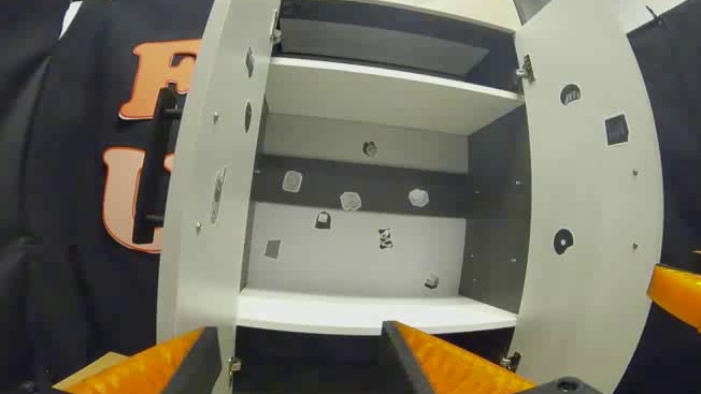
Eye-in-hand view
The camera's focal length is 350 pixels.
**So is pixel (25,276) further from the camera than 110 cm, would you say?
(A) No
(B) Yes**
A

